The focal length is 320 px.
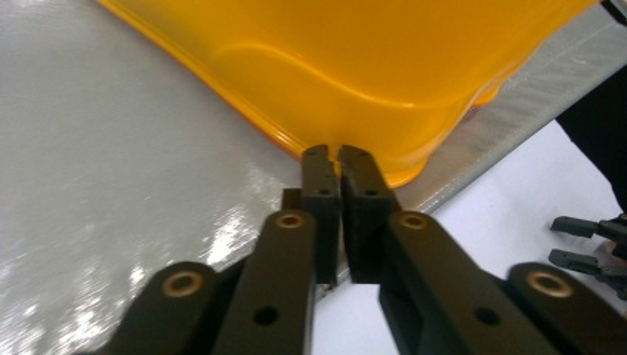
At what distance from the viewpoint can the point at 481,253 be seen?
35.8 cm

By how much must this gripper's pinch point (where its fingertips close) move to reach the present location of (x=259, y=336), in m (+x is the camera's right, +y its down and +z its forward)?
(-0.013, 0.028, -0.060)

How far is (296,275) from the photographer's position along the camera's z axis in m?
0.060

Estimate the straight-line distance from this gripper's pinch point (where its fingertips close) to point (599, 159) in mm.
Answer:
565

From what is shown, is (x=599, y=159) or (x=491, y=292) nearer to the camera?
(x=491, y=292)

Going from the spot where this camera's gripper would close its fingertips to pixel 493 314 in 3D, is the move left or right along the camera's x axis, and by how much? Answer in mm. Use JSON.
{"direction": "right", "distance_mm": 24}

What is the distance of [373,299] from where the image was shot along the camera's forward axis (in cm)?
30.5

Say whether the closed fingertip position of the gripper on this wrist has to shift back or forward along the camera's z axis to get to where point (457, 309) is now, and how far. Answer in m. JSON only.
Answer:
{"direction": "back", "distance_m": 0.056}

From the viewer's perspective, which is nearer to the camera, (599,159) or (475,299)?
(475,299)

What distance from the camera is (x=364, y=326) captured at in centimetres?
29.5

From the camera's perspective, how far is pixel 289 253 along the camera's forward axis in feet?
0.220

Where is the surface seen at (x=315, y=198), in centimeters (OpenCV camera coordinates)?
(0.1, 0.6, 8.8)

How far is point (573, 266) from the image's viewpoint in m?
0.354

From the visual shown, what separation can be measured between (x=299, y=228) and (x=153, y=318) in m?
0.035

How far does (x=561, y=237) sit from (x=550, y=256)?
3.9 centimetres

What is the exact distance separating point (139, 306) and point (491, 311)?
59 mm

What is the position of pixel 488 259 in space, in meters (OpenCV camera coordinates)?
(0.196, 0.092, 0.358)

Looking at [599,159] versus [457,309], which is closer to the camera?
[457,309]

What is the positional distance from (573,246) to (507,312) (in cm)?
46.2

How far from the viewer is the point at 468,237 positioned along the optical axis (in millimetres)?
360

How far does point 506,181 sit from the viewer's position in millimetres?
405

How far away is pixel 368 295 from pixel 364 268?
234 millimetres

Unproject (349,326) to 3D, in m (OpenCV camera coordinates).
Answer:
(0.033, 0.135, 0.291)

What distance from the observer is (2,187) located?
21.4 centimetres
